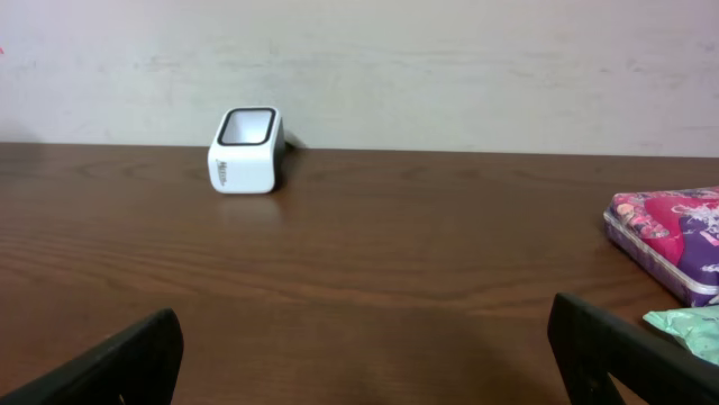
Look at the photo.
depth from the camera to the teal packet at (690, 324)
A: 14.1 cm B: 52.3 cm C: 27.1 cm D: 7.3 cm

C

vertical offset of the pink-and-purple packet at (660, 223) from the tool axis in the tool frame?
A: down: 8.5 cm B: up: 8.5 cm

A

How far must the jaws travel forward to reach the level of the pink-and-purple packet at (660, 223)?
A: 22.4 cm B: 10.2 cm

A

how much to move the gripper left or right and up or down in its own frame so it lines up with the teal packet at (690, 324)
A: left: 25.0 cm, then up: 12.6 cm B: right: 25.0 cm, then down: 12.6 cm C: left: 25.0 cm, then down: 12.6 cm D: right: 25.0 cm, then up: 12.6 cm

B

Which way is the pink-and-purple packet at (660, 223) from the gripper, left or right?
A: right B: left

A

